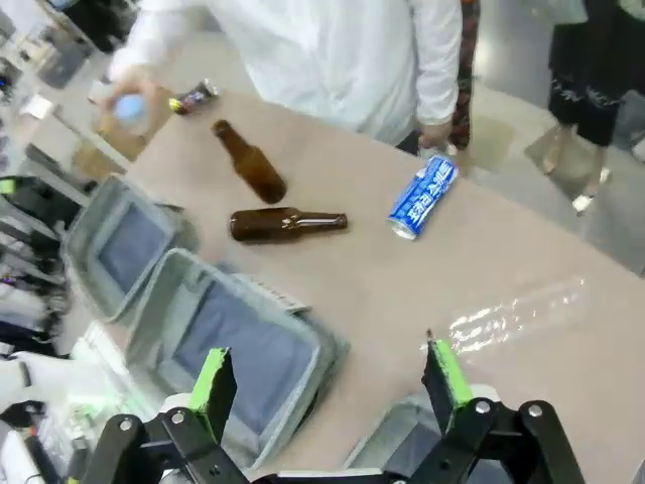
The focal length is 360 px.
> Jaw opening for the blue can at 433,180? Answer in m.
0.05 meters.
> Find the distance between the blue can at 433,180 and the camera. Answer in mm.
510 millimeters.
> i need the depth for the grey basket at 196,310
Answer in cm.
58 centimeters.
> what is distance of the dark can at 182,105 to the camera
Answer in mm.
785 millimeters.
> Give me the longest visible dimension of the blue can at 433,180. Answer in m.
0.14 meters.
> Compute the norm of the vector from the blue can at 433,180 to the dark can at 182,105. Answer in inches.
25 inches.
